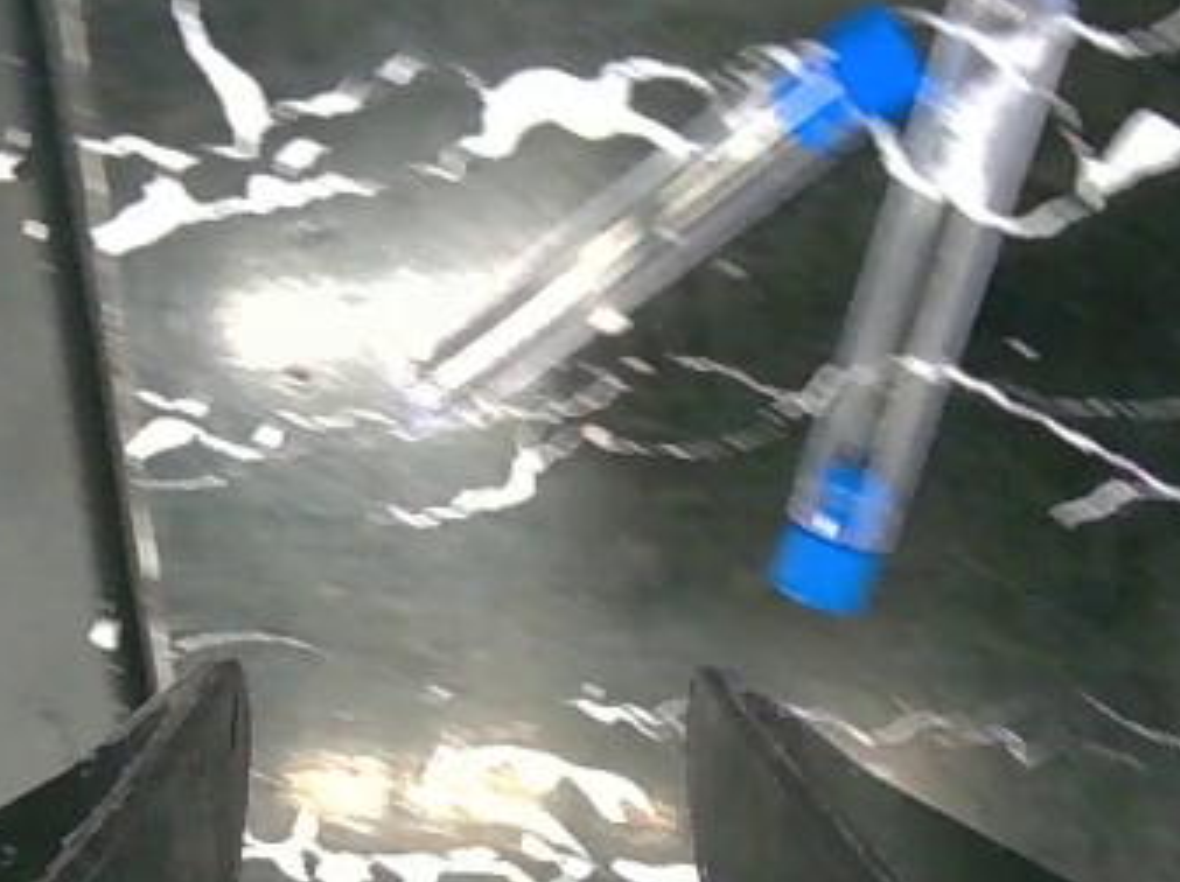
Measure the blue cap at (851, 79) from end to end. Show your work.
Real span ~ 1.8 cm
Edges: (783, 114), (914, 48)
Span in the image = sqrt((914 - 783)**2 + (114 - 48)**2) = 147 px
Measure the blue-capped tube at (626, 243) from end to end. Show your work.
Real span ~ 8.6 cm
Edges: (414, 399), (908, 37)
Span in the image = sqrt((908 - 414)**2 + (399 - 37)**2) = 612 px
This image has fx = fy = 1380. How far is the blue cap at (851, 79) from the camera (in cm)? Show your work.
Distance from the camera = focal length * real span / span in the image = 1380 * 1.8 / 147 = 16.9 cm
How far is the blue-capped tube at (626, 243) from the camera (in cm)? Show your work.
Distance from the camera = focal length * real span / span in the image = 1380 * 8.6 / 612 = 19.4 cm
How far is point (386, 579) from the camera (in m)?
0.22
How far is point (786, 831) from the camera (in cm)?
10.0
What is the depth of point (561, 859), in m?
0.23
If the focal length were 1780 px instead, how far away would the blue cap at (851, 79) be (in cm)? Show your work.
Distance from the camera = focal length * real span / span in the image = 1780 * 1.8 / 147 = 21.8 cm
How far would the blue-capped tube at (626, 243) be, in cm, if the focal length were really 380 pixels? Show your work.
Distance from the camera = focal length * real span / span in the image = 380 * 8.6 / 612 = 5.3 cm
